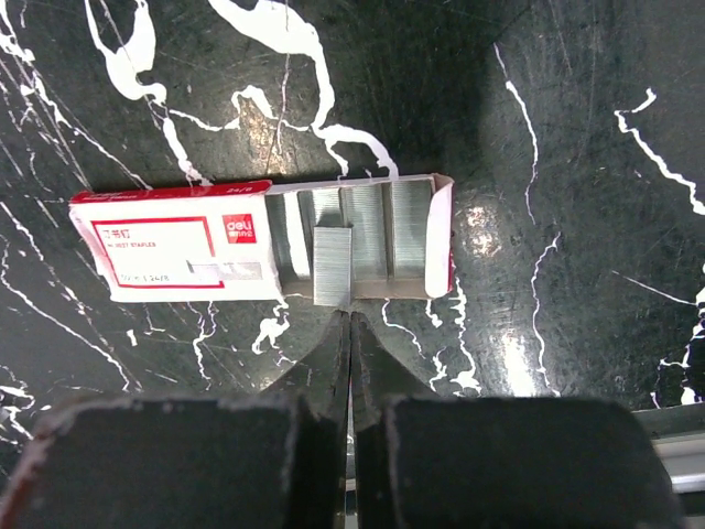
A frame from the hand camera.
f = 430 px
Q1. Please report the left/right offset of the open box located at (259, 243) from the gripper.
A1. 3.0 cm to the left

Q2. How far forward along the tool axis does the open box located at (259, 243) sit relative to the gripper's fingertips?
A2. 1.5 cm

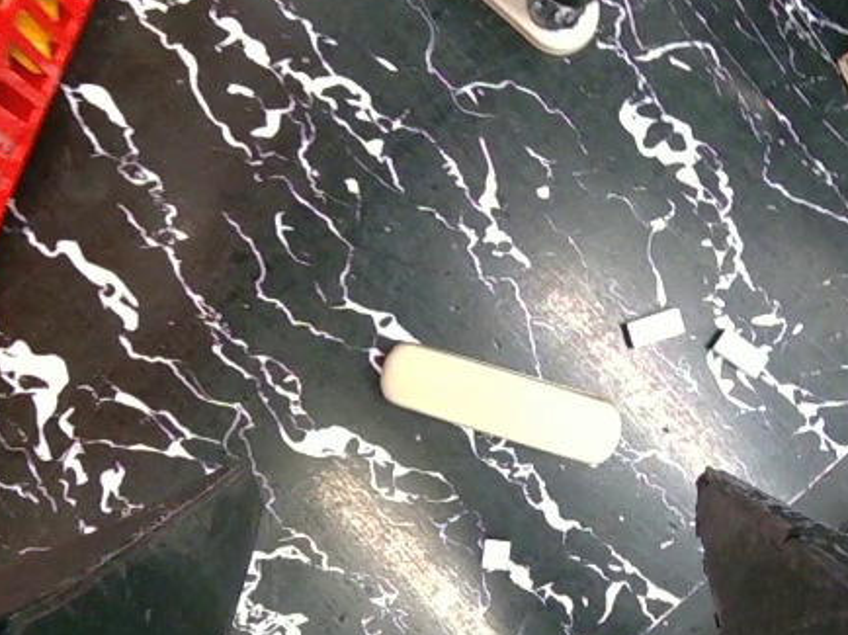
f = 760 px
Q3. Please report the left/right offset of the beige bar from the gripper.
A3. 0.9 cm to the right

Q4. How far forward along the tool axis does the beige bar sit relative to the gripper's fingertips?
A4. 12.0 cm

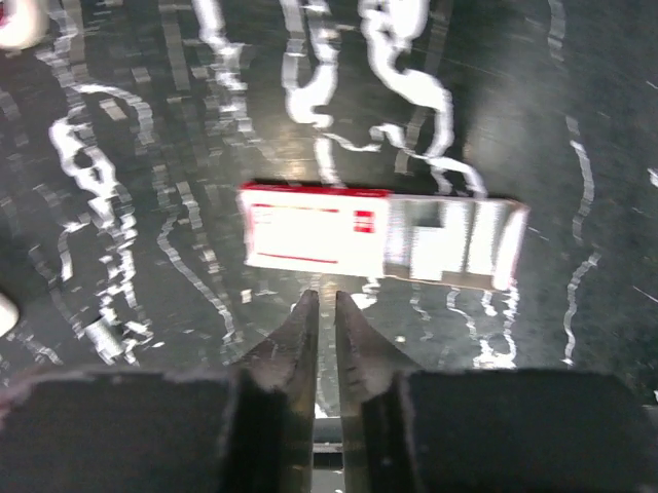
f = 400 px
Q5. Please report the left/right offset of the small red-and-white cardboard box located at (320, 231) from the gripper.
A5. 0.4 cm to the left

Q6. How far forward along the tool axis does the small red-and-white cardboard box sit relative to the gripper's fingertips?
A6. 4.4 cm

